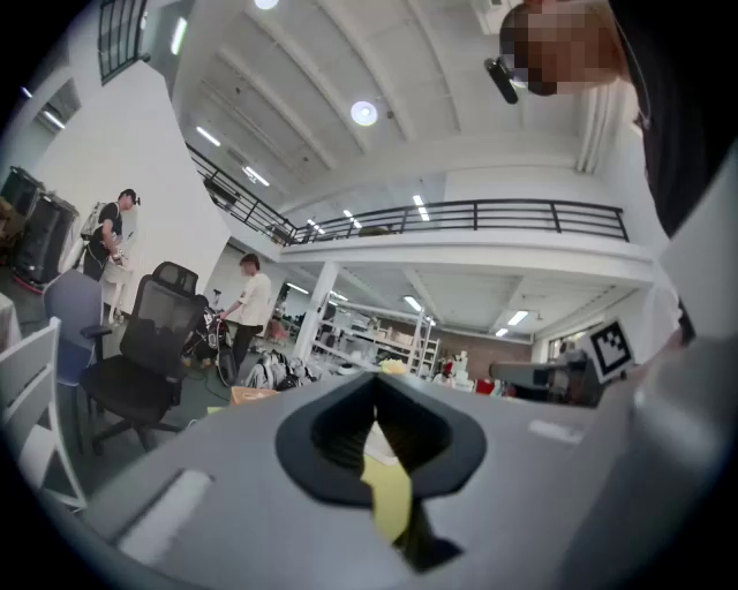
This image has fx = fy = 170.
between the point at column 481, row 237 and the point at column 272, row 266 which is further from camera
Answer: point at column 272, row 266
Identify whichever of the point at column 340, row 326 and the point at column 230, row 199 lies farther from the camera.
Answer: point at column 230, row 199
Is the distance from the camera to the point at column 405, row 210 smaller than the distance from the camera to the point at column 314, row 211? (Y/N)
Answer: Y
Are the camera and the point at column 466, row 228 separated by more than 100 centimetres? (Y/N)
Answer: Y
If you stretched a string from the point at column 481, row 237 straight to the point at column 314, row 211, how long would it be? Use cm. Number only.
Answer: 687
